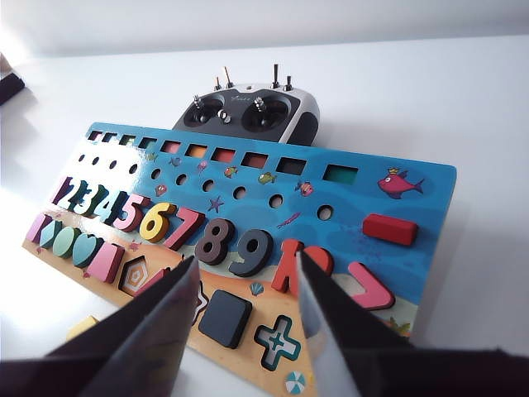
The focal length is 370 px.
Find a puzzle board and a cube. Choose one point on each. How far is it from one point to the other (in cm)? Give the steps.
Puzzle board: pixel (347, 207), depth ~ 27.5 cm
Cube: pixel (225, 318), depth ~ 27.7 cm
Gap in the image plane ~ 12.1 cm
Depth gap = 27.7 - 27.5 = 0.2 cm
Total distance = sqrt(gap in the image plane**2 + depth gap**2) = sqrt(12.1**2 + 0.2**2) = 12.1 cm
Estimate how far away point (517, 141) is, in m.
0.33
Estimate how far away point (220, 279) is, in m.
0.30
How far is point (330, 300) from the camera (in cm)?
8.9
